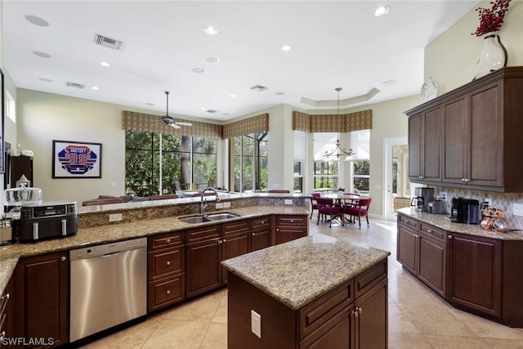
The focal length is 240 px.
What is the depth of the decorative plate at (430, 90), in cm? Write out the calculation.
Opposite edges: (429, 77), (429, 100)
Physical span ≈ 35.6 cm
Span in pixels = 100 - 77 = 23 px
Distance from the camera = focal length × physical span / span in pixels = 240 × 35.6 / 23 = 371.5 cm
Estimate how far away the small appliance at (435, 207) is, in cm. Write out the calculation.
Opposite edges: (428, 207), (444, 207)
Physical span ≈ 24.2 cm
Span in pixels = 444 - 428 = 16 px
Distance from the camera = focal length × physical span / span in pixels = 240 × 24.2 / 16 = 363.0 cm
